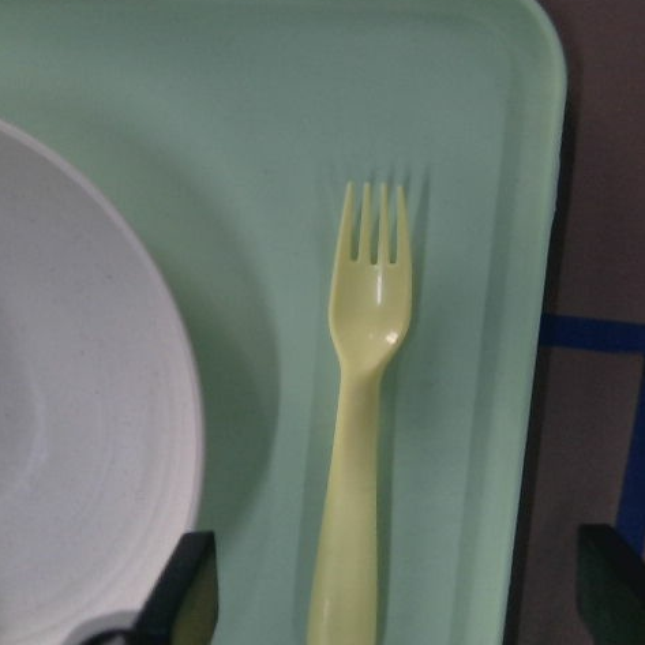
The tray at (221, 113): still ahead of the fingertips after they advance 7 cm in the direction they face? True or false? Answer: false
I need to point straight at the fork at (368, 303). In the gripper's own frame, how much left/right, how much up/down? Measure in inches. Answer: left by 0.2 in / up by 2.3 in
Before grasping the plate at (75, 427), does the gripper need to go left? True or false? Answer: true
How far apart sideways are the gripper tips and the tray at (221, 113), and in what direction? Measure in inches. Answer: left by 2.0 in
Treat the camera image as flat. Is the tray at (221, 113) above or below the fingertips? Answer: above
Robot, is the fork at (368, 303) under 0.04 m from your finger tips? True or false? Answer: false
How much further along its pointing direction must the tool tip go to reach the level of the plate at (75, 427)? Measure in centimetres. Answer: around 4.6 cm
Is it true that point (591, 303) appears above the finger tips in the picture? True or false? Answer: true
